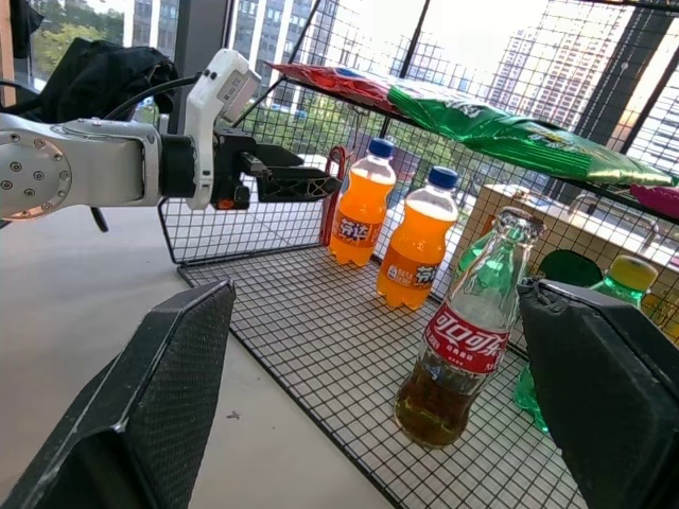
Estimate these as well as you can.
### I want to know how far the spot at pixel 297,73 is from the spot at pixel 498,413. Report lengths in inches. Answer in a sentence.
I get 12.6 inches.

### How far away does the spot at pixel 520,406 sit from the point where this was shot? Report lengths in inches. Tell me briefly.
14.5 inches from the camera.

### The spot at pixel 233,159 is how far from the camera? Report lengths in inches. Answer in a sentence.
I'd estimate 12.6 inches.

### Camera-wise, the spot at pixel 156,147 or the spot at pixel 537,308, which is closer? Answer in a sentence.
The closer one is the spot at pixel 537,308.

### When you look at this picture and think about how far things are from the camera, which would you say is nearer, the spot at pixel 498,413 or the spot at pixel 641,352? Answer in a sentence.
The nearer one is the spot at pixel 641,352.

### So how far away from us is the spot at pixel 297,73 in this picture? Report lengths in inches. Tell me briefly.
About 12.2 inches.

